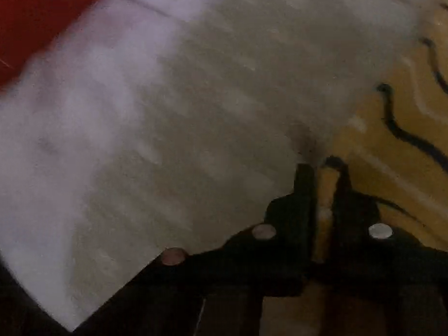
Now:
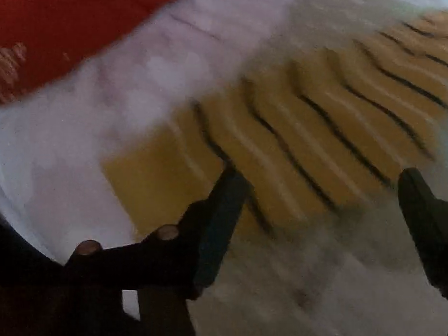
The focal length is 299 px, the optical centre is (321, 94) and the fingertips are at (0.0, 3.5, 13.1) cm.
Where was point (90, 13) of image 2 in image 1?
[21, 11]
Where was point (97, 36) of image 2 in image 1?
[37, 33]
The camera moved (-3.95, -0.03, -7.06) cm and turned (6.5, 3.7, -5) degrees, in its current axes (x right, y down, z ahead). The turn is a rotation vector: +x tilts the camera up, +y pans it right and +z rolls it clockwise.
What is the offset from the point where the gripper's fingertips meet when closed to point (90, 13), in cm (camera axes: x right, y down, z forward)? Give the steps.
Match in image 1: (21, 11)
Lens distortion: too large to triangulate
Depth by eye ≈ 20.2 cm
Right of the camera ≈ -20.8 cm
Down from the camera ≈ -7.3 cm
Offset = (right, down, depth) − fingertips = (-20.8, -7.3, 20.2) − (0.0, 3.5, 13.1) = (-20.8, -10.8, 7.1) cm
Would closing now pinch that exact spot? no
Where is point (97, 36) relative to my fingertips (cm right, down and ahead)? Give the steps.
Match in image 1: (37, 33)
Lens distortion: too large to triangulate
Depth by eye ≈ 22.8 cm
Right of the camera ≈ -21.9 cm
Down from the camera ≈ -5.7 cm
Offset = (right, down, depth) − fingertips = (-21.9, -5.7, 22.8) − (0.0, 3.5, 13.1) = (-21.9, -9.2, 9.7) cm
Would closing now pinch that exact spot? no
